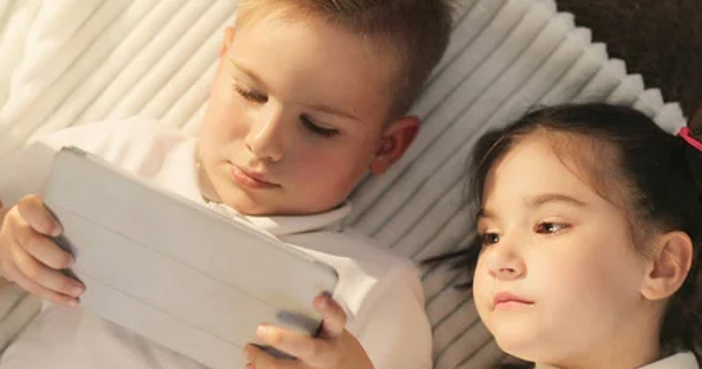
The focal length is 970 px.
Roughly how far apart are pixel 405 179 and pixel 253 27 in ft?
1.00

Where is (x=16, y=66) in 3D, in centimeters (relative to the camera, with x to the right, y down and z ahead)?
(-41, -15, 119)

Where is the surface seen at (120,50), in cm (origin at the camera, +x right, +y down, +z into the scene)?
(-29, -17, 120)

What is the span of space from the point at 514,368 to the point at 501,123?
0.31 metres

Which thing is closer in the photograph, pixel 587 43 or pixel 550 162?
pixel 550 162

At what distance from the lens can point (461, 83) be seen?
4.09 ft

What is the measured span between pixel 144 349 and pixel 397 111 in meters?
0.38

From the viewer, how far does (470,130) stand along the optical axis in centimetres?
124

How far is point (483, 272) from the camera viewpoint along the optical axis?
1030mm

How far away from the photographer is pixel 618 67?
4.05 ft

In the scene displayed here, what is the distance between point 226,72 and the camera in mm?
1063

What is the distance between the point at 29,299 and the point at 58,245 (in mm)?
282

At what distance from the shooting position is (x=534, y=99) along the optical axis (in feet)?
4.07

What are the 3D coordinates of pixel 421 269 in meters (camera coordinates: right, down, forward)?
(0.09, 0.11, 1.20)

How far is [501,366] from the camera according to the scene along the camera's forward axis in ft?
3.87

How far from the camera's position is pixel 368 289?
1.04 metres

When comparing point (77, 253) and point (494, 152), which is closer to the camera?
point (77, 253)

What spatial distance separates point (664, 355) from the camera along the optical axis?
3.72 ft

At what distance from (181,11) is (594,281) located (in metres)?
0.60

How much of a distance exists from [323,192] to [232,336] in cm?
23
